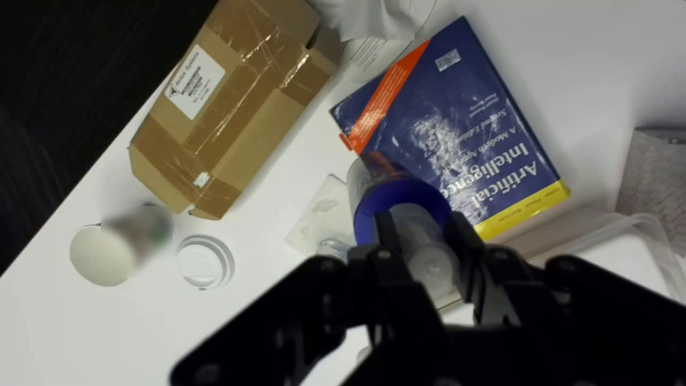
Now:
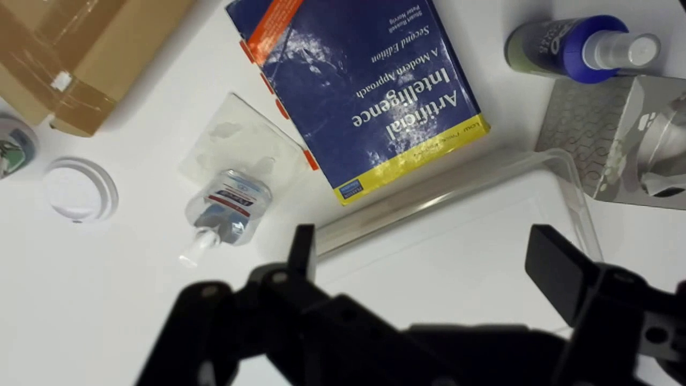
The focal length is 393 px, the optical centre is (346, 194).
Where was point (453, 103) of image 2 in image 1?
[533, 172]
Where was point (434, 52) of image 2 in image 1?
[512, 130]
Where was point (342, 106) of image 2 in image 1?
[430, 182]
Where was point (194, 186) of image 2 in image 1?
[298, 254]
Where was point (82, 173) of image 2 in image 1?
[208, 248]
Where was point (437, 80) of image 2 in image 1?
[516, 154]
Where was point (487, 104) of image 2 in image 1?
[565, 169]
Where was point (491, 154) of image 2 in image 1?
[573, 212]
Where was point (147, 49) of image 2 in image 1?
[266, 148]
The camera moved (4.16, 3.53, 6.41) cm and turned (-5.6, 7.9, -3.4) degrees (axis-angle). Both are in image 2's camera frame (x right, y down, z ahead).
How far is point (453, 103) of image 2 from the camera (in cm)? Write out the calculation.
Same point in image 1: (533, 172)
Lens distortion: small
Corrected for the turn = (533, 172) rotated by (5.6, -7.9, 3.4) degrees = (474, 144)
Shift in y = 144 - 103 = 41 px
Pixels from centre = 144 - 194 = -50 px
Depth = (focal length * move down - pixels from centre * move ahead) / shift = (393 * 3.53 - (-50) * 6.41) / 41 = (1387.29 - (-320.5)) / 41 = 1707.79 / 41 = 41.7 cm
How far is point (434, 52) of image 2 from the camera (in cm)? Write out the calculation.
Same point in image 1: (512, 130)
Lens distortion: small
Corrected for the turn = (512, 130) rotated by (5.6, -7.9, 3.4) degrees = (458, 102)
Shift in y = 102 - 52 = 50 px
Pixels from centre = 102 - 194 = -92 px
Depth = (focal length * move down - pixels from centre * move ahead) / shift = (393 * 3.53 - (-92) * 6.41) / 50 = (1387.29 - (-589.72)) / 50 = 1977.01 / 50 = 39.5 cm
